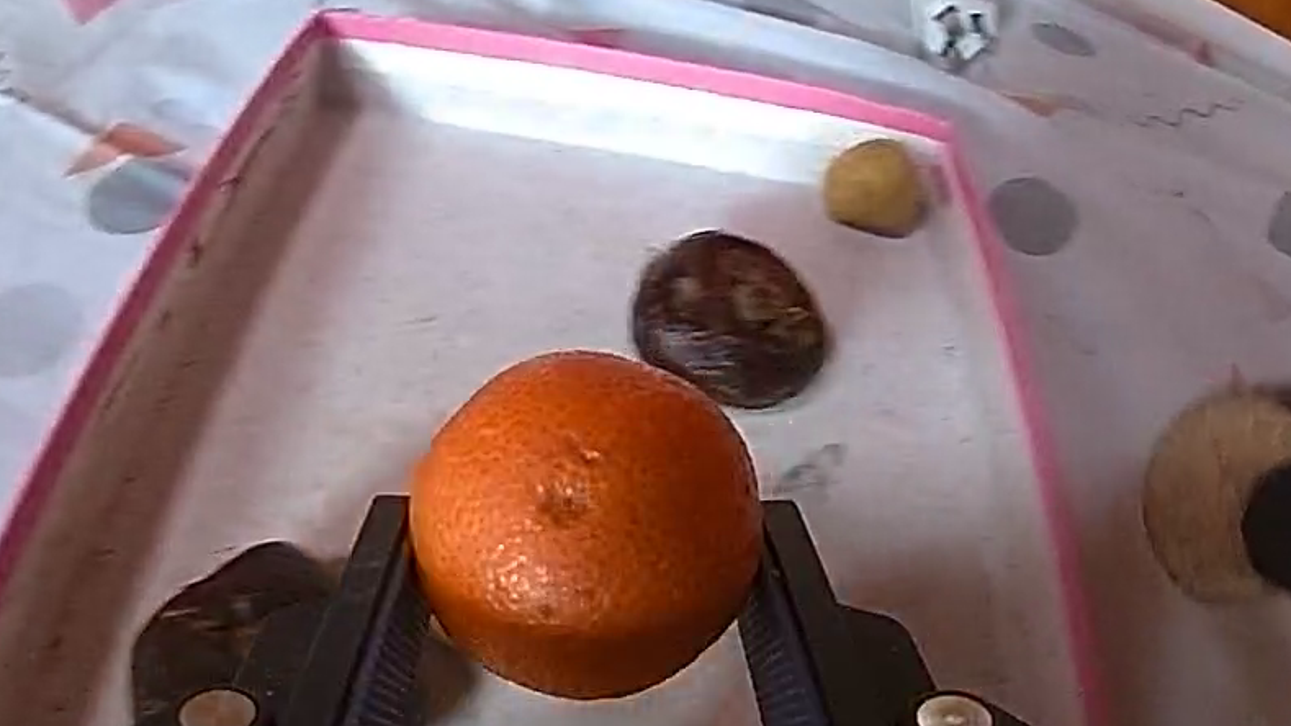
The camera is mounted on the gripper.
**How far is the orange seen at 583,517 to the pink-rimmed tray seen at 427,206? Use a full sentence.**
A string stretched from the orange seen at 583,517 to the pink-rimmed tray seen at 427,206 would measure 173 mm.

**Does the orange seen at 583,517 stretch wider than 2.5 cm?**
yes

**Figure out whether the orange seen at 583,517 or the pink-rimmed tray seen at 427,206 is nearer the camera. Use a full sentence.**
Out of the pink-rimmed tray seen at 427,206 and the orange seen at 583,517, closest to the camera is the orange.

